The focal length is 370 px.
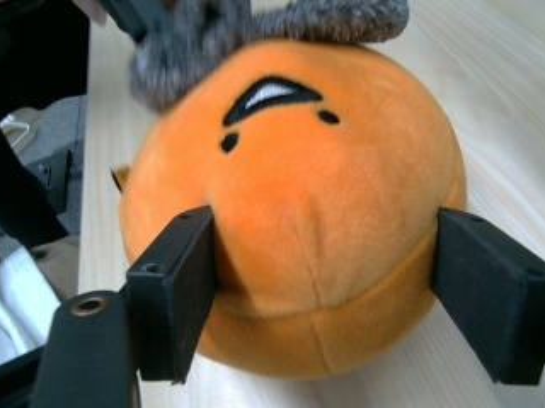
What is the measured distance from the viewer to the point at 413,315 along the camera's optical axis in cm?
9.3

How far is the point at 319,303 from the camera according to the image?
0.271 feet

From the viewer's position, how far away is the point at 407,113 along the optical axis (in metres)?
0.101

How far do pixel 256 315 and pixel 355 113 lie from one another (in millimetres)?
56

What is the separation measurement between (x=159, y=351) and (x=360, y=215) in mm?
50

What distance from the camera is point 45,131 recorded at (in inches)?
62.56

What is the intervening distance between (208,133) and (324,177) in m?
0.034

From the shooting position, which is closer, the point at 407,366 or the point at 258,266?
the point at 258,266

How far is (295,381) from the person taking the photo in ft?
0.492

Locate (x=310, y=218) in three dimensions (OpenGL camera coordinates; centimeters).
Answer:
(0.9, -0.3, -8.3)

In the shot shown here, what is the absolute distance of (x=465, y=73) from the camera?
0.755 feet

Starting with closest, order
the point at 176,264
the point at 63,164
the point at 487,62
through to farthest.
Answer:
the point at 176,264 < the point at 487,62 < the point at 63,164

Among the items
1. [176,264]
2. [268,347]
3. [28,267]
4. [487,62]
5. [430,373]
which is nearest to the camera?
[176,264]

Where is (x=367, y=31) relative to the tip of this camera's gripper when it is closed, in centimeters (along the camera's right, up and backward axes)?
(1.6, 6.1, -0.4)

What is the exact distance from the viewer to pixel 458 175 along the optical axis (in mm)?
108

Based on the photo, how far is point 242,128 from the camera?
94mm

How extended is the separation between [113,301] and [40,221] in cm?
49.9

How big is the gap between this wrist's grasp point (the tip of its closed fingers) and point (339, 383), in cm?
7.4

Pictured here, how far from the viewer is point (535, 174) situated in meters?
0.177

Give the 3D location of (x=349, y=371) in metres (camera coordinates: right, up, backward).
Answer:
(0.031, -0.068, -0.147)

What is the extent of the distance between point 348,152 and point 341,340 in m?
0.045

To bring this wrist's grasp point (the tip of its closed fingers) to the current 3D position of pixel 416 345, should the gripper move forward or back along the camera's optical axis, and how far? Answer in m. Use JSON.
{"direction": "forward", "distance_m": 0.035}

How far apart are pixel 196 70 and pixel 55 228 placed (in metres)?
0.468

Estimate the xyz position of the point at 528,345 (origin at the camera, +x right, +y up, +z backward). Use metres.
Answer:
(0.048, -0.027, -0.067)

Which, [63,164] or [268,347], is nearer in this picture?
[268,347]

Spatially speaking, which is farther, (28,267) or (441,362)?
(28,267)

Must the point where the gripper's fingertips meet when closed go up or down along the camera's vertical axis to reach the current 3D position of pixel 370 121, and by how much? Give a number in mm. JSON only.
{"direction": "up", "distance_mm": 28}
